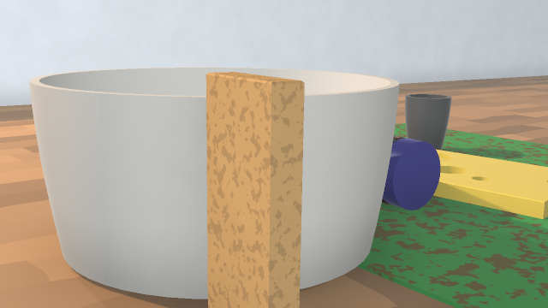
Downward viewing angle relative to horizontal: 11 degrees
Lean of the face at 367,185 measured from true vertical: 7 degrees
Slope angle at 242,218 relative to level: 90 degrees
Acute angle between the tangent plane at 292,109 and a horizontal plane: 90 degrees
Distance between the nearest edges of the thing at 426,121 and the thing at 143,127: 22.2 cm
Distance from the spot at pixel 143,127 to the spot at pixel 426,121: 43.0 cm
